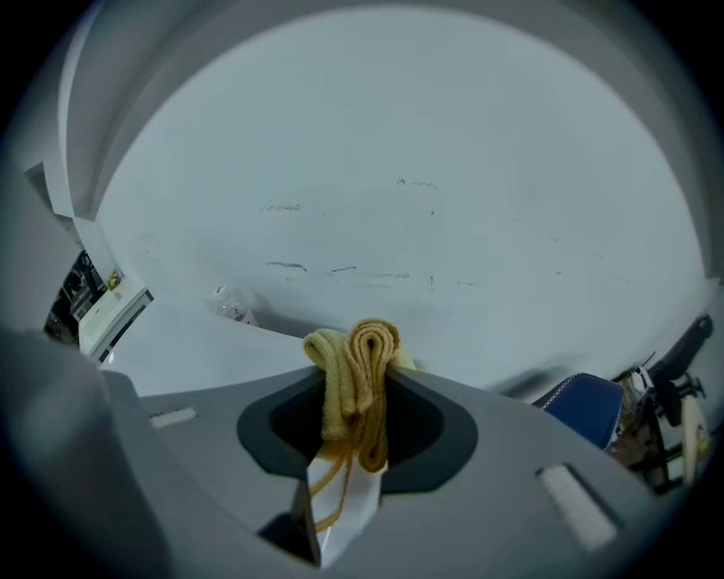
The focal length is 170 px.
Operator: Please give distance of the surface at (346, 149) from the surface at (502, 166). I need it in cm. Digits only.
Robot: 17.1
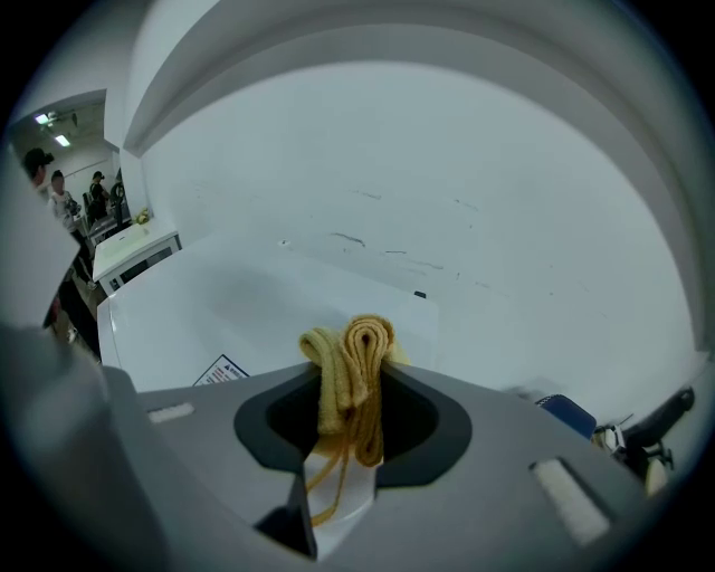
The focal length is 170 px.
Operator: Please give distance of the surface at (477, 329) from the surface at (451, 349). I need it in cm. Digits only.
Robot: 9.5
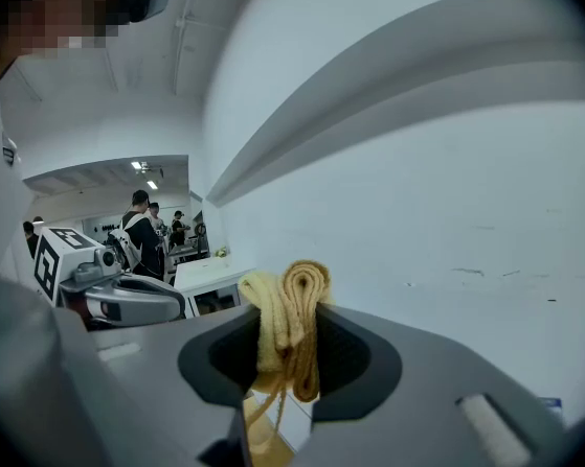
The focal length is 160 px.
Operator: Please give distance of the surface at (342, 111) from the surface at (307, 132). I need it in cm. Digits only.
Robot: 17.5
